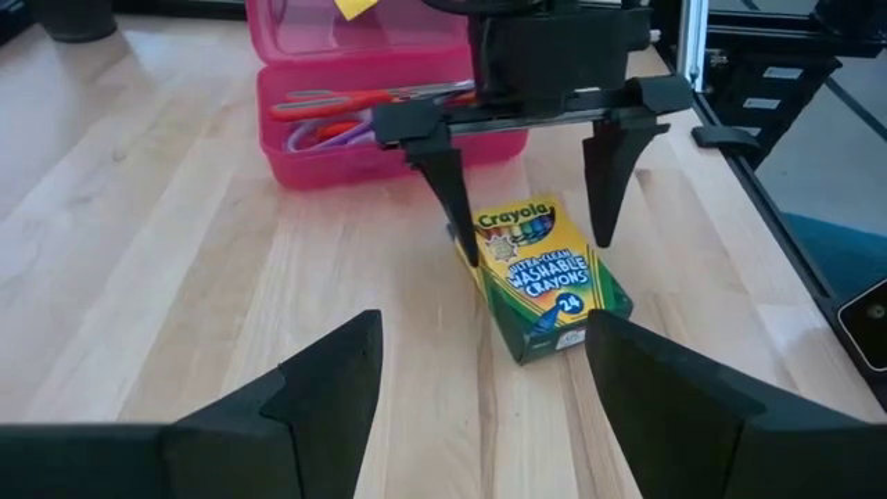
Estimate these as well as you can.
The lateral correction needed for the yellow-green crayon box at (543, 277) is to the right.
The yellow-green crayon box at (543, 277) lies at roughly twenty-seven centimetres from the camera.
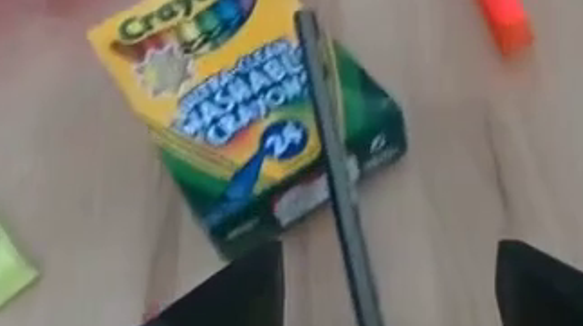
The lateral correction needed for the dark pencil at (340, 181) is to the left.
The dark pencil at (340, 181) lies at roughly seventeen centimetres from the camera.
